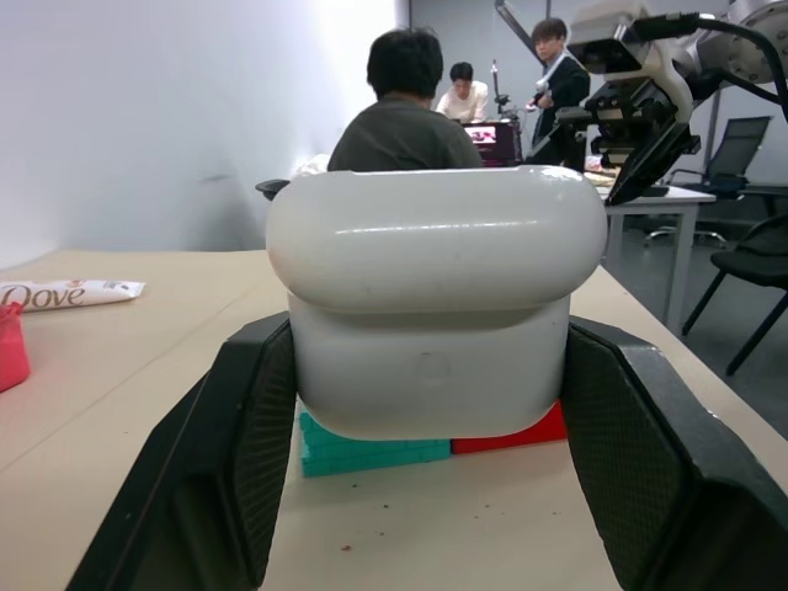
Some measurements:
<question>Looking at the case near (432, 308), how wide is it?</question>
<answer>4.9 centimeters</answer>
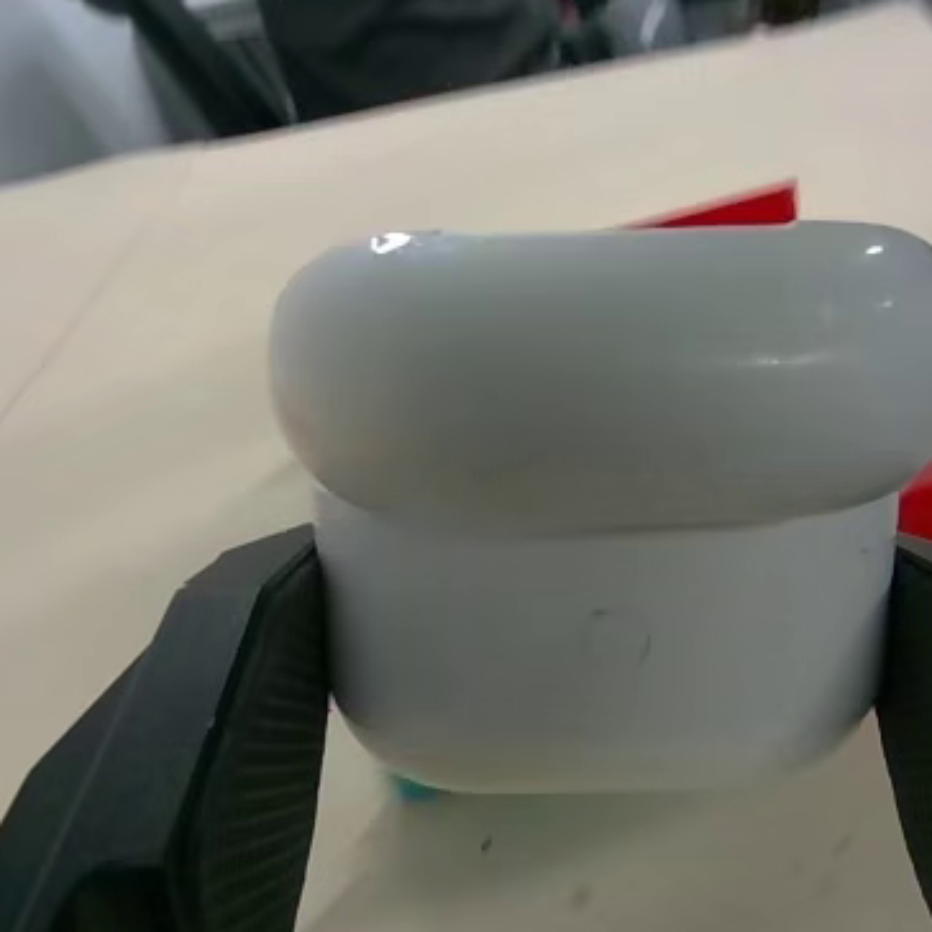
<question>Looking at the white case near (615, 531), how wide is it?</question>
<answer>5.0 centimeters</answer>
